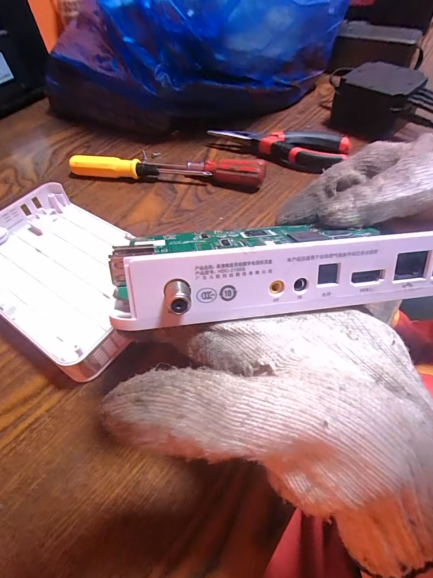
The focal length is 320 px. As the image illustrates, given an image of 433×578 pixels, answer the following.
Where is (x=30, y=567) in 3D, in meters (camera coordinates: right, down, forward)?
(-0.092, 0.138, 0.157)

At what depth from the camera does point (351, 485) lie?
0.097 m

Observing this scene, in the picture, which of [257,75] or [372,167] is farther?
[257,75]

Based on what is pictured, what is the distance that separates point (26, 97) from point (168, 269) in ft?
1.648

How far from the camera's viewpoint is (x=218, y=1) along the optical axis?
0.966ft

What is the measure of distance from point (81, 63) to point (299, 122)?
27.5 centimetres

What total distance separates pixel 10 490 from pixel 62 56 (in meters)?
0.466

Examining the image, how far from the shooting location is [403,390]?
0.124 metres

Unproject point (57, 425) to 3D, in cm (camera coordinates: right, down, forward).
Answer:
(-9.9, 8.5, 19.8)

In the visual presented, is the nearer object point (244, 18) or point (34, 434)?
point (34, 434)

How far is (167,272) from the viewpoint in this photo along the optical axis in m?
0.119

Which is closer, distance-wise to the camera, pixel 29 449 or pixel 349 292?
pixel 349 292

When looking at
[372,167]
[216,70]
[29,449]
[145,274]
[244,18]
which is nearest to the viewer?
[145,274]

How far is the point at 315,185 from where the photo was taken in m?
0.235

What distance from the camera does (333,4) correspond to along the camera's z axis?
35.7 cm

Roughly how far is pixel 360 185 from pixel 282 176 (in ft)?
0.457

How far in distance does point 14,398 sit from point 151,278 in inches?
6.35

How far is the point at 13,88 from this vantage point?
442mm

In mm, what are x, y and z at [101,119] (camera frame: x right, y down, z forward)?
(-154, -225, 424)

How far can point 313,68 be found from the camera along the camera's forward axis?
41.9 cm

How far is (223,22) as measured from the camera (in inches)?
12.27

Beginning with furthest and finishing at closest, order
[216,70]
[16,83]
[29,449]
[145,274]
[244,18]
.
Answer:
[16,83]
[216,70]
[244,18]
[29,449]
[145,274]

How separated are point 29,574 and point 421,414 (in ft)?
0.643
